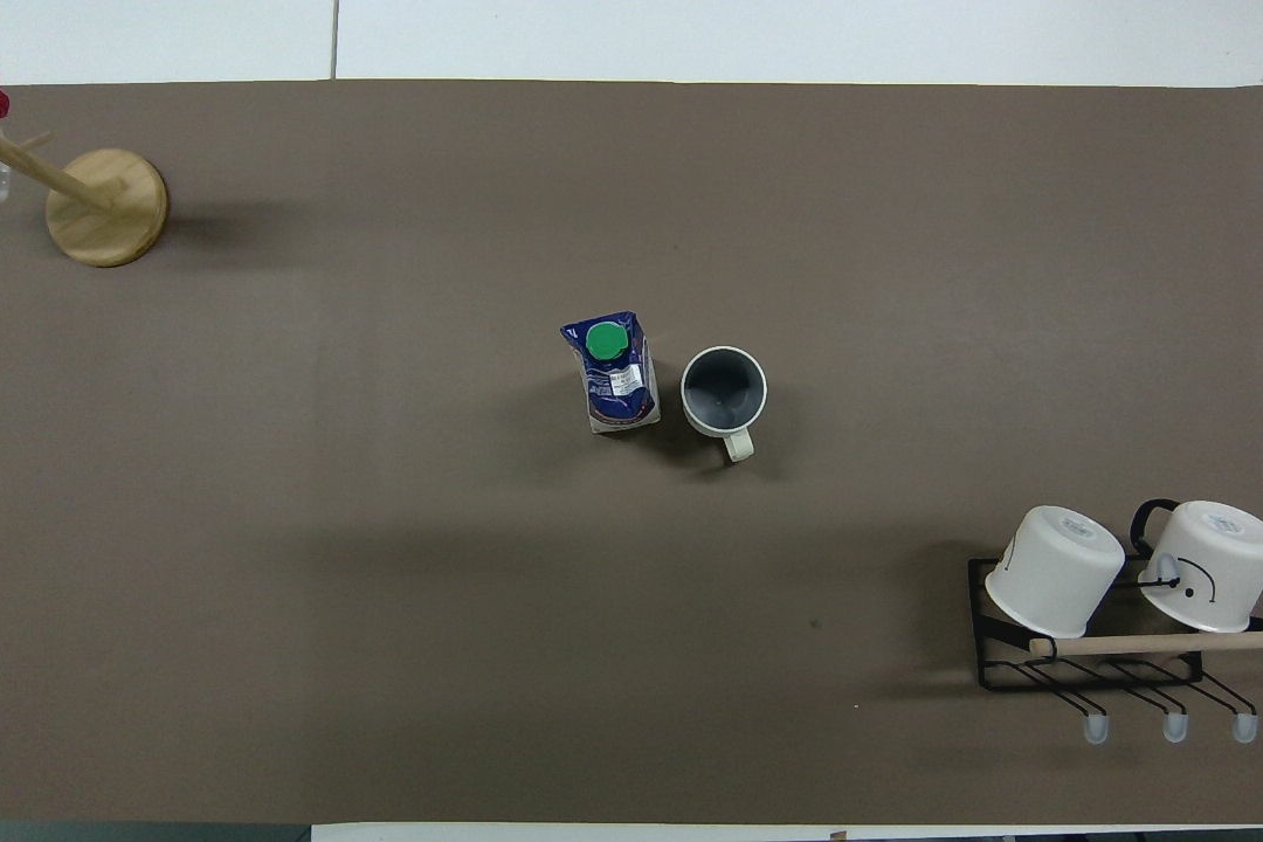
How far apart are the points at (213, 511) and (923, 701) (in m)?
0.77
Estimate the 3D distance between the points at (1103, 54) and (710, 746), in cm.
87.8
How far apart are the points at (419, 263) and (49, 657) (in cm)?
55.8
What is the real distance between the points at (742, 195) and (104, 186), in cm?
69.6
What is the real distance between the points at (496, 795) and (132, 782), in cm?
36.7
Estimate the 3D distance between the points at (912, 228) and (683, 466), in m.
0.36
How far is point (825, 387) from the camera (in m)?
0.86
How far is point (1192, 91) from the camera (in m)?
0.90
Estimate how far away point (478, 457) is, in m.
0.85
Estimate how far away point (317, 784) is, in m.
0.81
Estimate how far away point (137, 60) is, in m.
0.91
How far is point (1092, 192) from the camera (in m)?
0.88
